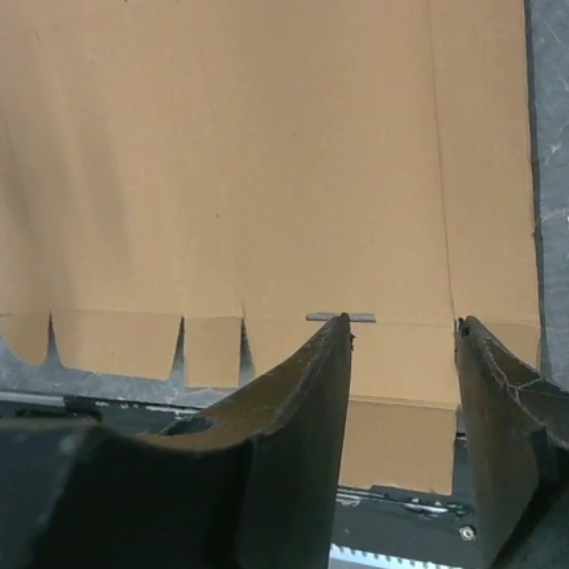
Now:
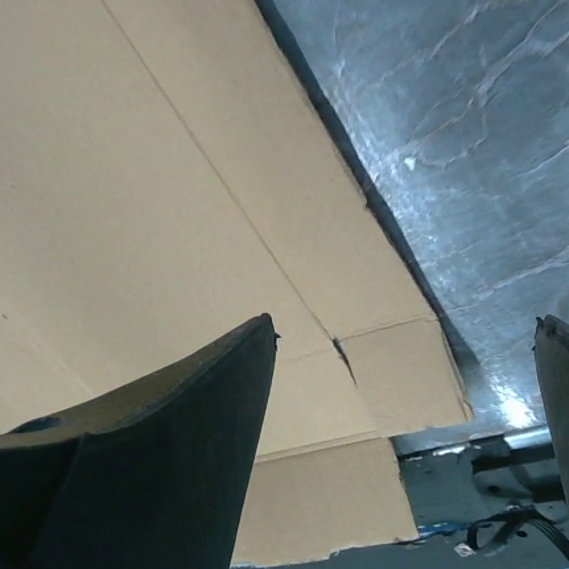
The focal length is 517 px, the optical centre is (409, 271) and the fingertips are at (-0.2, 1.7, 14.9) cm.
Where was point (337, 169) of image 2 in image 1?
[525, 205]
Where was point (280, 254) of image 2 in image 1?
[453, 245]
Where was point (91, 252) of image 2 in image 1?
[318, 195]
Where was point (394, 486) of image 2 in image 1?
[446, 450]
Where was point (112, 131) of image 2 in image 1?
[388, 127]
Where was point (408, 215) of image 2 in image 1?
[553, 253]
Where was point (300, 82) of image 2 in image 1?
[530, 146]
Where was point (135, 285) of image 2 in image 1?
[334, 229]
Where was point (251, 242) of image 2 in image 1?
[438, 230]
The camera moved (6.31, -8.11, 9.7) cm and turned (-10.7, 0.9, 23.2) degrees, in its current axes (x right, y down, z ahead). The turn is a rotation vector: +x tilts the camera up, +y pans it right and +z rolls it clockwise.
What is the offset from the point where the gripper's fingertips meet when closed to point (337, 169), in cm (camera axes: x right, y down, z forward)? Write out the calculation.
In image 1: (525, 205)
Lens distortion: small
Corrected for the turn = (525, 205) rotated by (10.7, -0.9, -23.2) degrees = (465, 65)
Parallax in x = 465 - 337 = 128 px
Pixels from centre = 465 - 409 = 56 px
Depth = (focal length * move right - pixels from centre * move ahead) / parallax = (517 * 6.31 - 56 * 9.7) / 128 = (3262.27 - 543.2) / 128 = 2719.07 / 128 = 21.2 cm
Right of the camera = (x - centre x) * depth / focal length = (337 - 409) * 21.2 / 517 = -3.0 cm
Down from the camera = (y - centre y) * depth / focal length = (169 - 271) * 21.2 / 517 = -4.2 cm
Offset = (right, down, depth) - fingertips = (-3.0, -4.2, 21.2) - (-0.2, 1.7, 14.9) = (-2.8, -5.9, 6.3) cm
Between the fingers? no
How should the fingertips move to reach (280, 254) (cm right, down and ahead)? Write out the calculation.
In image 1: (453, 245)
Lens distortion: small
Corrected for the turn = (453, 245) rotated by (10.7, -0.9, -23.2) degrees = (412, 135)
Parallax in x = 412 - 280 = 132 px
Pixels from centre = 412 - 409 = 3 px
Depth = (focal length * move right - pixels from centre * move ahead) / parallax = (517 * 6.31 - 3 * 9.7) / 132 = (3262.27 - 29.1) / 132 = 3233.17 / 132 = 24.5 cm
Right of the camera = (x - centre x) * depth / focal length = (280 - 409) * 24.5 / 517 = -6.1 cm
Down from the camera = (y - centre y) * depth / focal length = (254 - 271) * 24.5 / 517 = -0.8 cm
Offset = (right, down, depth) - fingertips = (-6.1, -0.8, 24.5) - (-0.2, 1.7, 14.9) = (-5.9, -2.5, 9.6) cm
Between the fingers? no
